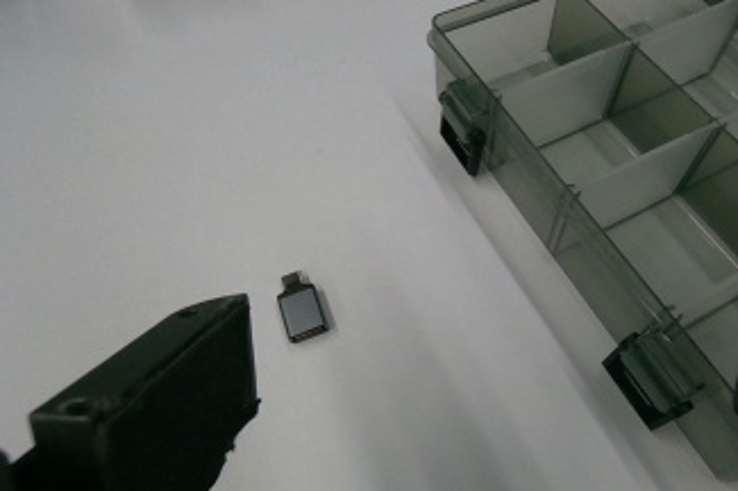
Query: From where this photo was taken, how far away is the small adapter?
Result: 17.9 centimeters
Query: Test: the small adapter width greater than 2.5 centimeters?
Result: no
